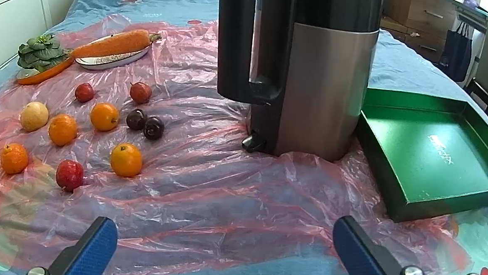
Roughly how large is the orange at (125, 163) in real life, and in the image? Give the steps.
Physical size ≈ 3.7 cm
Endpoints: (125, 143), (125, 177)
Size in the image = 177 − 143 = 34 px
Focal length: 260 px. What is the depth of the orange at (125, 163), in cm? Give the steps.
Distance = focal length × physical size ÷ size in the image = 260 × 3.7 ÷ 34 = 28.3 cm
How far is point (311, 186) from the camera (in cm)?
23.7
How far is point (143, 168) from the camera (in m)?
0.278
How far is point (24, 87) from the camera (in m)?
0.435
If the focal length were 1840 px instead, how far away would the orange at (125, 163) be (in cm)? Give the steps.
Distance = focal length × physical size ÷ size in the image = 1840 × 3.7 ÷ 34 = 200.2 cm
